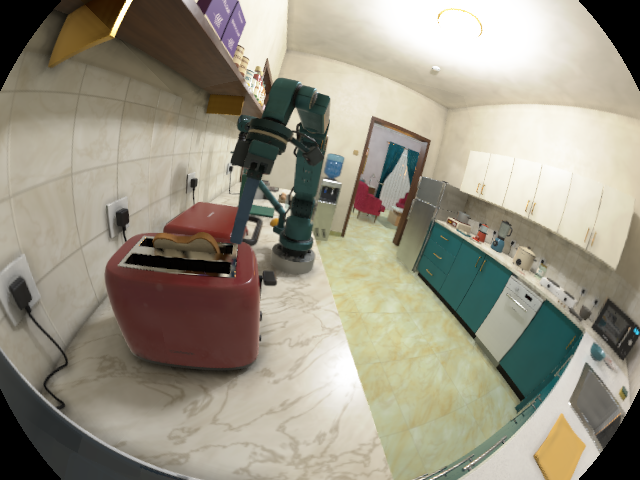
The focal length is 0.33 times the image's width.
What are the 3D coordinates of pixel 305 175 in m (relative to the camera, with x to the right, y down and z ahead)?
(-0.038, -0.167, 0.533)

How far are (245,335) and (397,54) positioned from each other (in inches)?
128.10

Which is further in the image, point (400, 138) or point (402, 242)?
point (400, 138)

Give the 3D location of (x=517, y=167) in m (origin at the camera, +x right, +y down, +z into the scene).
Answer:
(2.245, -0.824, 1.570)

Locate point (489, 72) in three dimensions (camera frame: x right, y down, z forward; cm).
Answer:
(200.0, -197.7, 135.8)

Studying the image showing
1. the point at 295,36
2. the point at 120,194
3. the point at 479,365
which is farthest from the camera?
the point at 295,36

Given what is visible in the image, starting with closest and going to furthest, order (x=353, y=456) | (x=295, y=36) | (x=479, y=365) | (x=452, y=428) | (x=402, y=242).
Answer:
(x=353, y=456) < (x=452, y=428) < (x=479, y=365) < (x=295, y=36) < (x=402, y=242)

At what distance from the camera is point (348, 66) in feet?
8.59

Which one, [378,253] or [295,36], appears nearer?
[295,36]

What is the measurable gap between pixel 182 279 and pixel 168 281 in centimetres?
2.0

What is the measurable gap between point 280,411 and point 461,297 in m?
2.49

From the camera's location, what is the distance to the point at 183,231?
50.6cm

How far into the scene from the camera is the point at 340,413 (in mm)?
275

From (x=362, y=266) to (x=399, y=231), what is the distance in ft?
5.21

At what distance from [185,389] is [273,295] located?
1.095ft

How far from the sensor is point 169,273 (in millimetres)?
231

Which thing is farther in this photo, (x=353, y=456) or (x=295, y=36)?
(x=295, y=36)

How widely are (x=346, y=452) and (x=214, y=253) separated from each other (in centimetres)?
37.9

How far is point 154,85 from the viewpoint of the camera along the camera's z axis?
34.2cm

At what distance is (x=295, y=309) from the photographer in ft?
1.68

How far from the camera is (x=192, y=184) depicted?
0.79 m

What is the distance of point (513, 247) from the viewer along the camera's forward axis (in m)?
1.85

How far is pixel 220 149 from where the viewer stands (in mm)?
1118
